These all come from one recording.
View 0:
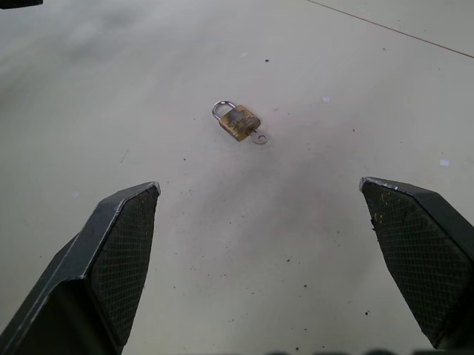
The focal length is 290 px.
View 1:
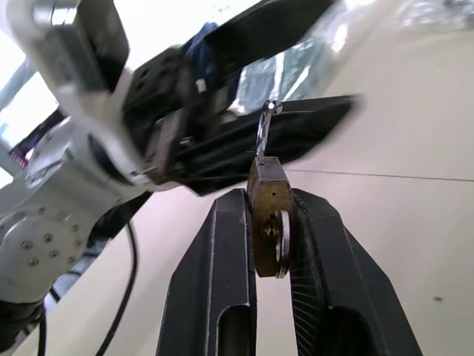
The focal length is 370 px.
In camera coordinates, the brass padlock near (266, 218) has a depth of 8.5 cm.
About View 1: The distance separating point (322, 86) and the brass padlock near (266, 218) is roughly 42.9 cm.
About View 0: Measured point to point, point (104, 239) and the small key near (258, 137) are 15.3 cm apart.
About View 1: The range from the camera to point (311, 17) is 16.4 cm.
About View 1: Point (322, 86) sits 48.1 cm from the camera.
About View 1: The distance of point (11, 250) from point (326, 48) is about 44.3 cm.
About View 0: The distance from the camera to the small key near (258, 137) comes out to 20.3 cm.
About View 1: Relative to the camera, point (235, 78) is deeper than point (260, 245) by 10.3 cm.
